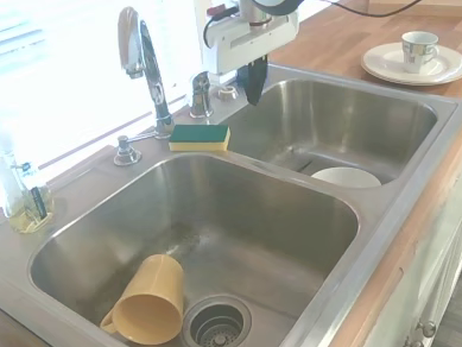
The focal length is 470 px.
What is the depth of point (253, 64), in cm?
80.5
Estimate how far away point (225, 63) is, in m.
0.74
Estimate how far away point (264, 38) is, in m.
0.79
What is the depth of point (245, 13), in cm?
71.9
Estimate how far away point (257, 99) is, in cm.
85.5
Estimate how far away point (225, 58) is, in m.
0.73
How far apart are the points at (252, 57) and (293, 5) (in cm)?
19.9
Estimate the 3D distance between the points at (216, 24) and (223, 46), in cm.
3.5
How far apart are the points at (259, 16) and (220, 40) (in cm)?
7.3
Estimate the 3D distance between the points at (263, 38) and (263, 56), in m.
0.04
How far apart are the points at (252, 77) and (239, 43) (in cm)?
8.5
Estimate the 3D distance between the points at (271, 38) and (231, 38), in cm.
9.5
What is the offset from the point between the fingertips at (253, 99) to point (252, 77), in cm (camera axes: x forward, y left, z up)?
-5.0, -0.1, 3.1
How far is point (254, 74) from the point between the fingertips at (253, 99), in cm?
6.2
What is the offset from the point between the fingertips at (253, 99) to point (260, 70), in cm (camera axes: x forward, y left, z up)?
-4.1, -1.5, 4.5
